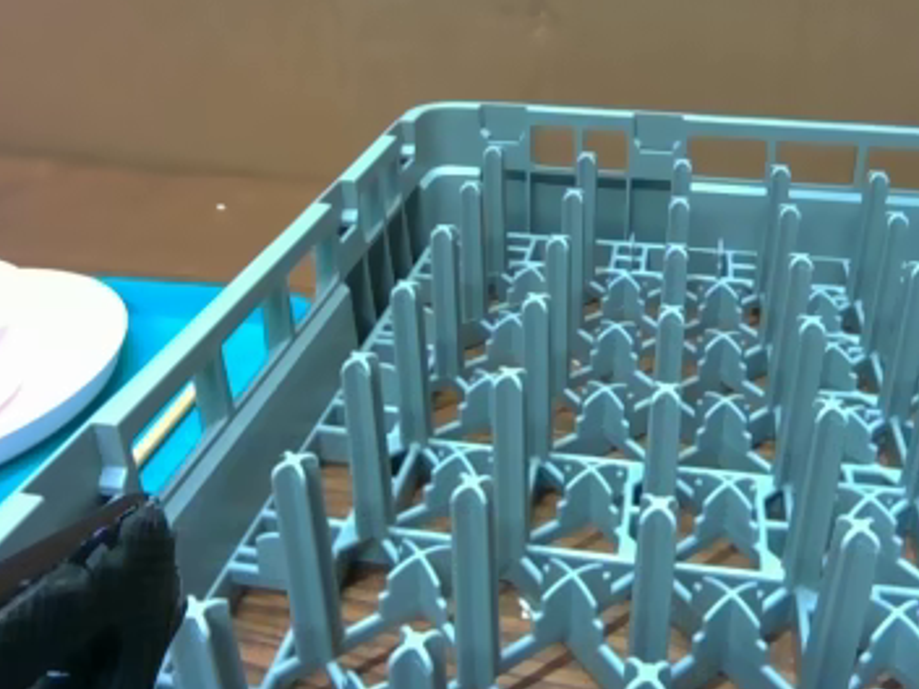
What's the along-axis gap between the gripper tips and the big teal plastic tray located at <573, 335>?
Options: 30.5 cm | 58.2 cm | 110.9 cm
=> 30.5 cm
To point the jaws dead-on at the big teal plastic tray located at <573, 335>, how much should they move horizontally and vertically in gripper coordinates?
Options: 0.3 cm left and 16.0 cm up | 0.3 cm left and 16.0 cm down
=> 0.3 cm left and 16.0 cm down
